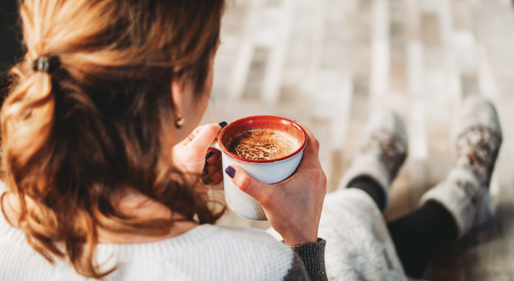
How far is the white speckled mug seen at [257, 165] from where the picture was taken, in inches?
Approximately 18.4 inches.
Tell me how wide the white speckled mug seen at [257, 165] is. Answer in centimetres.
8.1 centimetres, roughly.
